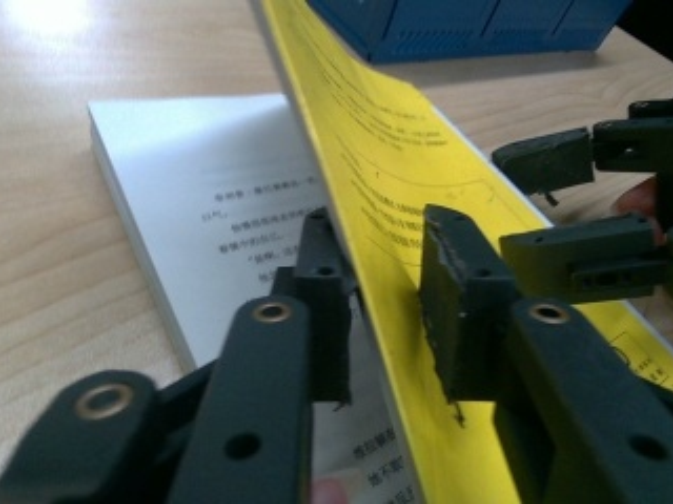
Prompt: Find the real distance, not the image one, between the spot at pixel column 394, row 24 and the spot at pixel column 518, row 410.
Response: 225 mm

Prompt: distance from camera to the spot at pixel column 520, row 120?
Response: 262 mm

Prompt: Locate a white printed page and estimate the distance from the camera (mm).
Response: column 215, row 211, 142 mm

